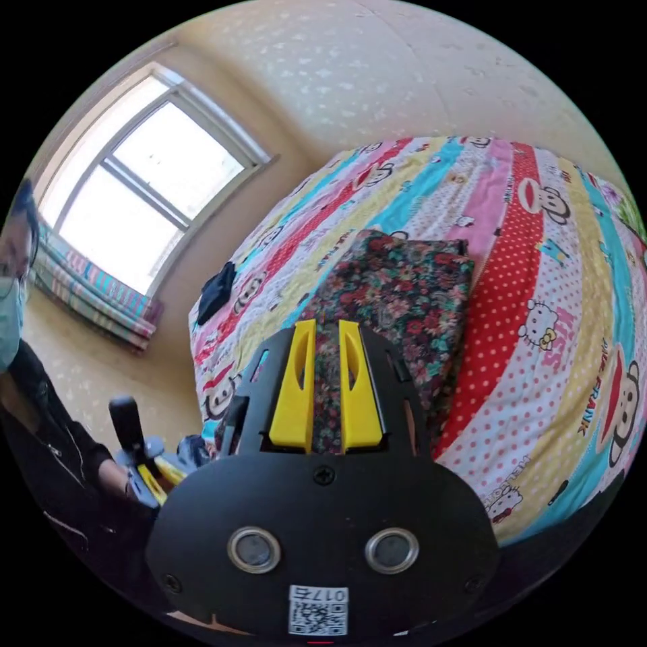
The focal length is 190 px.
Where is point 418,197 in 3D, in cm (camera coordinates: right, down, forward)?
(26.1, -36.8, 40.4)

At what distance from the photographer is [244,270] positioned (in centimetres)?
78.4

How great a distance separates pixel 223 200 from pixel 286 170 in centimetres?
56.6

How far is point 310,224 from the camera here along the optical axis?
2.080 ft

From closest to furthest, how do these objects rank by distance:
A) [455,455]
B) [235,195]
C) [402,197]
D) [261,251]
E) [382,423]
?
[382,423] → [455,455] → [402,197] → [261,251] → [235,195]

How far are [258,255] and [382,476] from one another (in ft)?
2.91

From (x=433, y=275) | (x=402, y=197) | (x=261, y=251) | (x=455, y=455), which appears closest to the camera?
(x=455, y=455)

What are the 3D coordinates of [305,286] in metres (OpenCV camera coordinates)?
(-0.046, -0.109, 0.457)

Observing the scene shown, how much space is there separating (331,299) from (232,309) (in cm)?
48.6

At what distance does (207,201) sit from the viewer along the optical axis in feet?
3.79

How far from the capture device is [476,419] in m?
0.18

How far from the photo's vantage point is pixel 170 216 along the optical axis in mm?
1015

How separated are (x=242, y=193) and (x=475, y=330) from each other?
1624 mm

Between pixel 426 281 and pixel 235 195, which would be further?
pixel 235 195

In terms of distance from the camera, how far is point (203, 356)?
0.60 meters

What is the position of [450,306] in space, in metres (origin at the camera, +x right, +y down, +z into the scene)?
(0.170, -0.033, 0.219)

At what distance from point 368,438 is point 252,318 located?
1.734 ft

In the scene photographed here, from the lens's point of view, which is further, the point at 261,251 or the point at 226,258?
the point at 226,258

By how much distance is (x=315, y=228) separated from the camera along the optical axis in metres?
0.59

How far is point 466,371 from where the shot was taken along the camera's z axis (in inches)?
8.20

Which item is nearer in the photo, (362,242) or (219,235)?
(362,242)

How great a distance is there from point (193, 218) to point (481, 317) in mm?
1831

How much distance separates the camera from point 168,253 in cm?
113.3
